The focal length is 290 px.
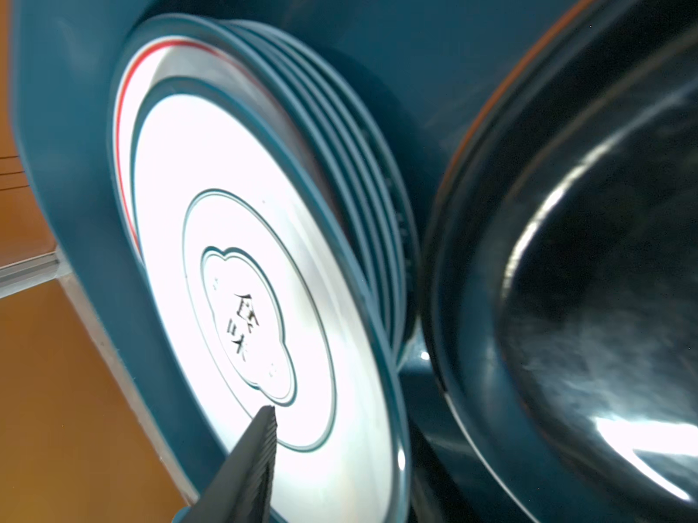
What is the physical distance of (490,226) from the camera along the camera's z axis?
0.259 feet

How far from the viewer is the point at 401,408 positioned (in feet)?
0.254

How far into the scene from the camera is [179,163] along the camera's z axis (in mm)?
124

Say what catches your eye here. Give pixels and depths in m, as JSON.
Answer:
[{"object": "white plate", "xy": [238, 271], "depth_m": 0.128}]

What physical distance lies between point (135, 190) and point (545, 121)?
0.186 m

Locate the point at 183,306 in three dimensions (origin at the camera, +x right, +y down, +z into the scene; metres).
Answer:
(-0.101, 0.025, 0.174)

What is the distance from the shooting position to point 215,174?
11.1 centimetres

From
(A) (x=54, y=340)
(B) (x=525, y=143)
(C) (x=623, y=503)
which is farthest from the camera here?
(A) (x=54, y=340)

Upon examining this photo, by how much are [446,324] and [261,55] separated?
0.306ft

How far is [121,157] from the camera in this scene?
0.481 feet

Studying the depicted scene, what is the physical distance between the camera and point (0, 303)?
511 millimetres

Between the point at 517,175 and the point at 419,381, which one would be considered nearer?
the point at 517,175

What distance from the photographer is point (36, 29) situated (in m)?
0.095

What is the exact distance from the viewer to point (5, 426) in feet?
1.591

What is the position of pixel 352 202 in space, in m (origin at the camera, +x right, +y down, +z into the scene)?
(0.001, -0.015, 0.082)

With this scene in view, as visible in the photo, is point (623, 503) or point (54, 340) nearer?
point (623, 503)

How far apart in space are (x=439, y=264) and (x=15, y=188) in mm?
500

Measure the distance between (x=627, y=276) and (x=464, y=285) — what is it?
0.036 metres
